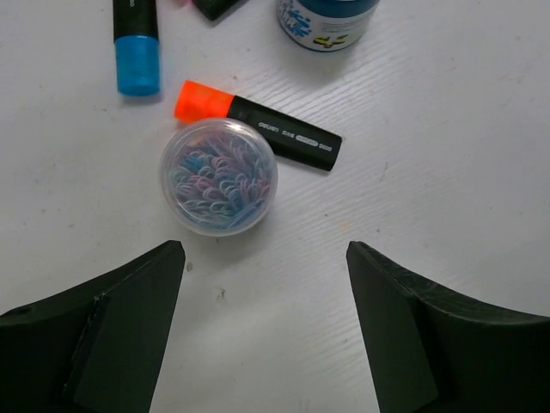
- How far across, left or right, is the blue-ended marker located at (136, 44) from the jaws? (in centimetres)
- About 8.0 centimetres left.
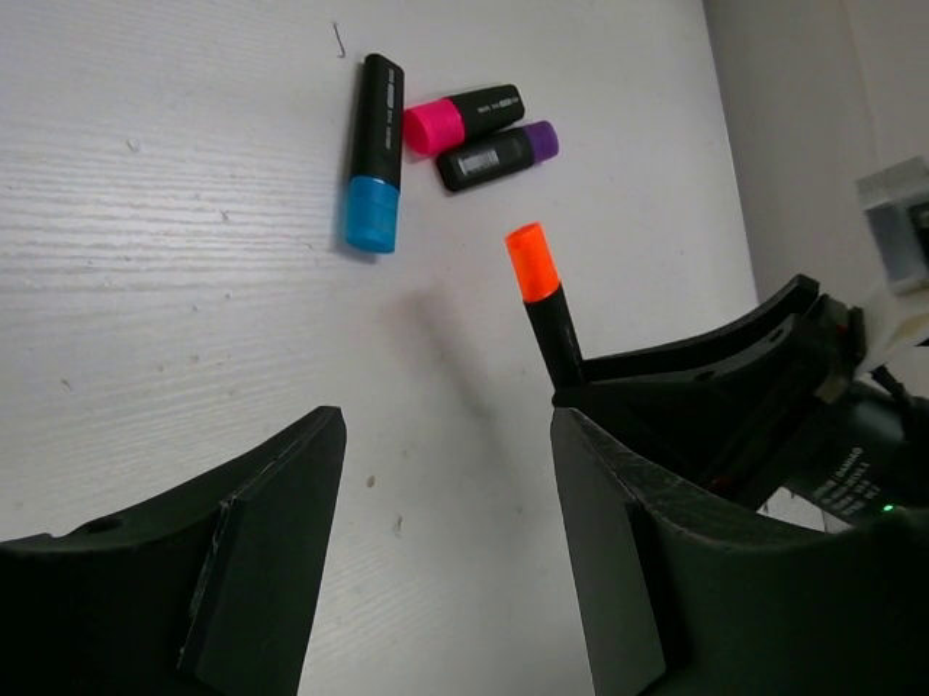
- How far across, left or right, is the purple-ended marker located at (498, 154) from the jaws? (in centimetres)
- About 2.5 centimetres right.
